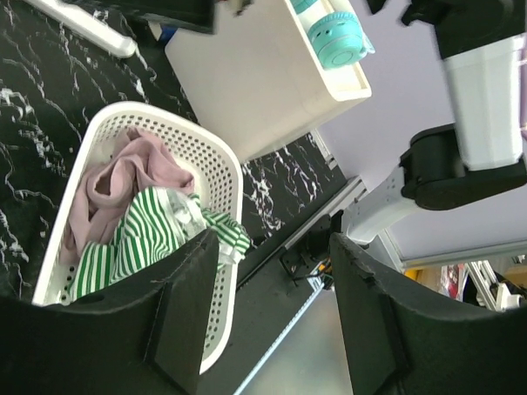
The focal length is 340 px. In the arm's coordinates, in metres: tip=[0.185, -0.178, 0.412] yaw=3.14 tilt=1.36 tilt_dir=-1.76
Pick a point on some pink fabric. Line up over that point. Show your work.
Pink fabric: at (142, 164)
Going straight down, the gripper lands at: (68, 301)
Gap right in the picture ≈ 0.037 m
Gap up in the picture ≈ 0.183 m
Picture right, in the arm's axes = (cos(yaw), sin(yaw)) = (cos(3.14), sin(3.14)) = (-1.000, 0.002)
Picture up, in the arm's axes = (-sin(yaw), cos(yaw)) = (-0.002, -1.000)
Move = gap right × picture right + gap up × picture up = 0.037 × (-1.000, 0.002) + 0.183 × (-0.002, -1.000) = (-0.037, -0.183) m
New position = tip + move = (0.185, -0.178) + (-0.037, -0.183) = (0.148, -0.361) m
Distance to move = √((-0.037)² + (-0.183)²) = 0.187 m
Lined up already (within 0.02 m)? 0.187 ≥ 0.02, so no
